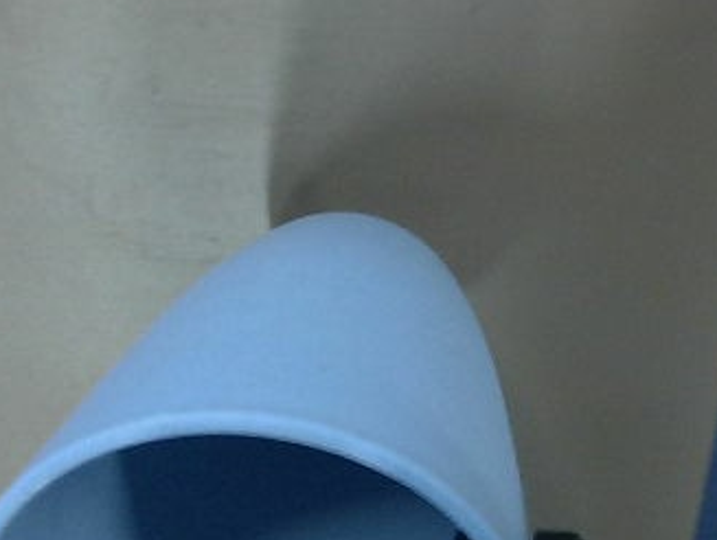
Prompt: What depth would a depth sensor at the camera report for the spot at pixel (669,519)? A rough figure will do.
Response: Somewhere near 11 inches.

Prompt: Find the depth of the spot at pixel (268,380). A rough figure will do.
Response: Looks like 5 inches.

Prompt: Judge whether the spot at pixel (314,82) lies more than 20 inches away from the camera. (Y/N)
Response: N

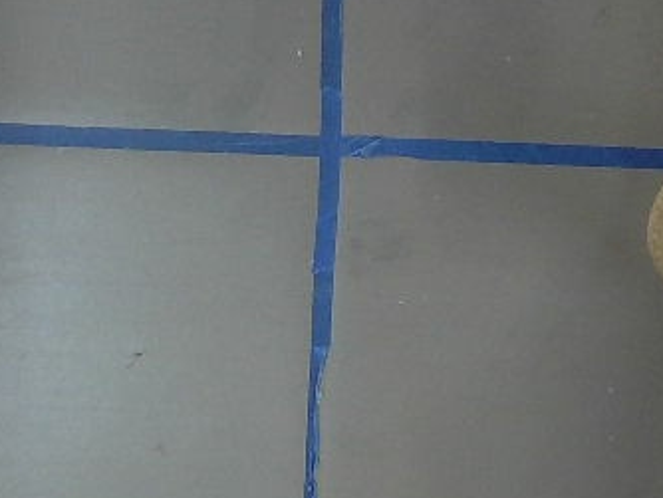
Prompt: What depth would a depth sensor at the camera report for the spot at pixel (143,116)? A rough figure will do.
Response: Somewhere near 17 inches.

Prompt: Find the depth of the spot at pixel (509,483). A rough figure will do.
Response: Looks like 19 inches.

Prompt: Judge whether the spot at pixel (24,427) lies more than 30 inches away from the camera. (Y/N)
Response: N

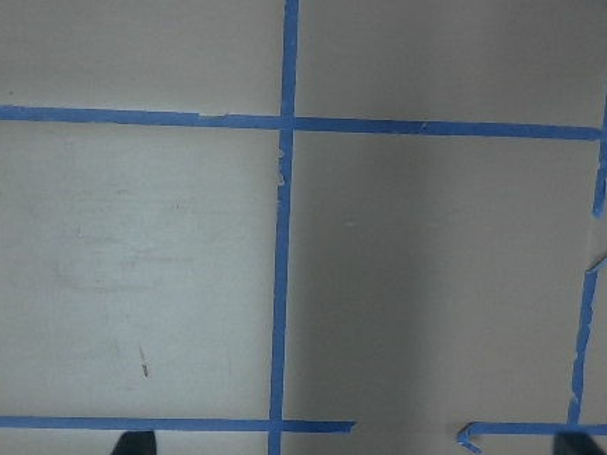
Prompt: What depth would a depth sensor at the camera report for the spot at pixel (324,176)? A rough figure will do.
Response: Somewhere near 19 inches.

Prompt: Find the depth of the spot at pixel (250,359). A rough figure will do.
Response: Looks like 20 inches.

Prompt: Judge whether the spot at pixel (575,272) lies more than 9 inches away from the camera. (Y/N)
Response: Y

